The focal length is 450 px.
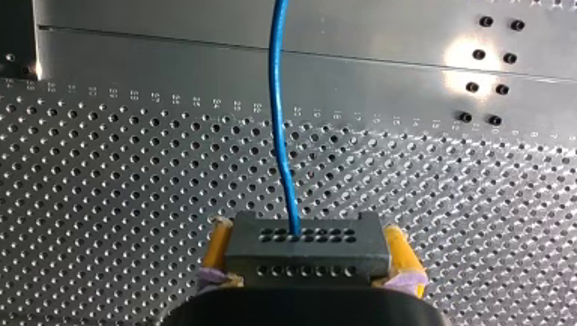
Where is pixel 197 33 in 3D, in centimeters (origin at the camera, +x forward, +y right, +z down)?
(42.9, -8.5, -12.1)

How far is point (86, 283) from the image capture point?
510mm

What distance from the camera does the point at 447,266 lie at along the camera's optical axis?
0.496 metres

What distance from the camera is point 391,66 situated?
0.434 meters

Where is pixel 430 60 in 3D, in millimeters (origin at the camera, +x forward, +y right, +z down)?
(431, 136, -98)

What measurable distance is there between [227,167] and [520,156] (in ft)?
0.985

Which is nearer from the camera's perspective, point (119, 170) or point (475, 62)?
point (475, 62)

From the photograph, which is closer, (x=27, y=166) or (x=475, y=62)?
(x=475, y=62)

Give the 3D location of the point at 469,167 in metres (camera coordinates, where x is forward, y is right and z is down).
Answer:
(0.462, 0.187, 0.005)

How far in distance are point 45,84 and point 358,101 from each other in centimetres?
30.3

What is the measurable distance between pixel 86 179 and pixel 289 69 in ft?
0.779

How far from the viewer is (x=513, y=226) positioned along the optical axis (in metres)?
0.480

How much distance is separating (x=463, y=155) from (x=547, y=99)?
95 millimetres

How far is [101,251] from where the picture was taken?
0.498 metres

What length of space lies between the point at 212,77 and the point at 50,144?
0.588ft

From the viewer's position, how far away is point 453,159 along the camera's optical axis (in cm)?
46.0

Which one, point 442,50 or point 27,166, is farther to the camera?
point 27,166

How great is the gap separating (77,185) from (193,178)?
0.392ft

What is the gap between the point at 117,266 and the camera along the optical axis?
50.3 cm

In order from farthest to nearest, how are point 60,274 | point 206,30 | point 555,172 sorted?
point 60,274
point 555,172
point 206,30

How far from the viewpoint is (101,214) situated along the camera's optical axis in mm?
485

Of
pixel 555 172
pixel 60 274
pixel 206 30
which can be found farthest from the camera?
pixel 60 274

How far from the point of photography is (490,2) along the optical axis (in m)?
0.415
